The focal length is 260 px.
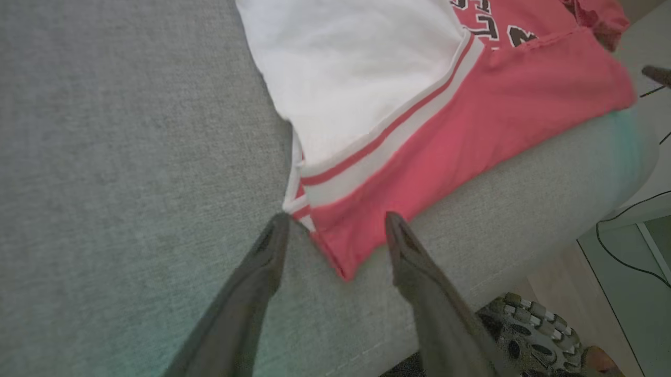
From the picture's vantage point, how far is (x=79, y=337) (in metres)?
0.074

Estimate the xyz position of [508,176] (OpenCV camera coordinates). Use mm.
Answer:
(120, -16, 174)

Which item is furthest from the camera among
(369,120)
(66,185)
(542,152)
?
(542,152)

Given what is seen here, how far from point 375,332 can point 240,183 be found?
0.088 metres

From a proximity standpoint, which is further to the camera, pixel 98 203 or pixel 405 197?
pixel 405 197

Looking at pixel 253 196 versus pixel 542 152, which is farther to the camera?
pixel 542 152

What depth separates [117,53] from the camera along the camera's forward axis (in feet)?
0.313

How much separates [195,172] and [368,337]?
0.101 m

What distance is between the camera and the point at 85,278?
78 millimetres

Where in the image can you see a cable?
[619, 261]

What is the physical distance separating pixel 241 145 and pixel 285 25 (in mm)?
71

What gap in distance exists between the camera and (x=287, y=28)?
5.01 inches

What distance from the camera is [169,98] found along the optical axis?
0.323 feet

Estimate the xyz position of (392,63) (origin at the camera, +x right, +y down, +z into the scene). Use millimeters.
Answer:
(32, -77, 142)

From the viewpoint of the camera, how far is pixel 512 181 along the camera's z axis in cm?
17.5

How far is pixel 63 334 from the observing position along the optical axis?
0.239 feet

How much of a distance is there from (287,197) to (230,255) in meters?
0.031

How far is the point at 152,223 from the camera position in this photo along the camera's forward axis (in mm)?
88
